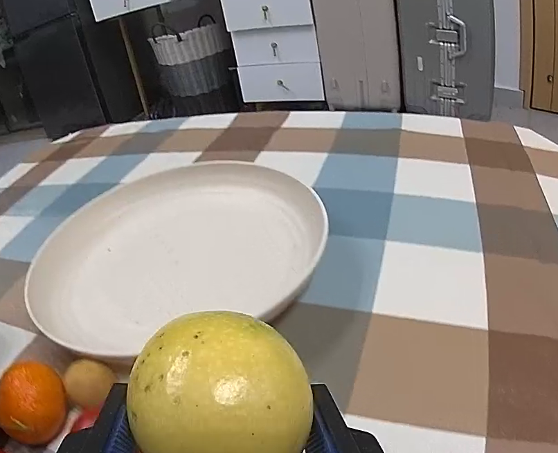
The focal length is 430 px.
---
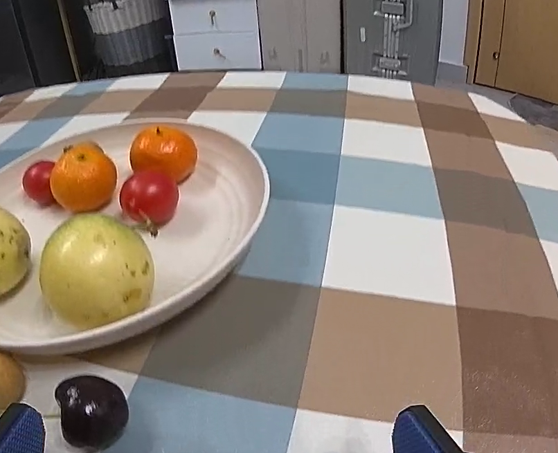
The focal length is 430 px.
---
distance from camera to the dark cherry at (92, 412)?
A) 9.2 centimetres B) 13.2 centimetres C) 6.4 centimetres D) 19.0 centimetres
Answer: B
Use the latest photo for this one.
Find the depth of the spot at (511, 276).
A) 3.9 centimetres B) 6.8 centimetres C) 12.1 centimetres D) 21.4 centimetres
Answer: D
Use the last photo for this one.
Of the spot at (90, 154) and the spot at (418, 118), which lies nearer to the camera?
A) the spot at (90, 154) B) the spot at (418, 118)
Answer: A
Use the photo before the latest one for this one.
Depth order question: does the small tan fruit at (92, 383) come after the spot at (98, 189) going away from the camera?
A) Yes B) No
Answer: B
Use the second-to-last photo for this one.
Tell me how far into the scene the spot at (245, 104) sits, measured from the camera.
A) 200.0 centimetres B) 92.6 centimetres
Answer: A
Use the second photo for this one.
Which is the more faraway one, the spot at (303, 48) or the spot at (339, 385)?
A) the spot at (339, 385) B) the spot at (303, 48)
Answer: B
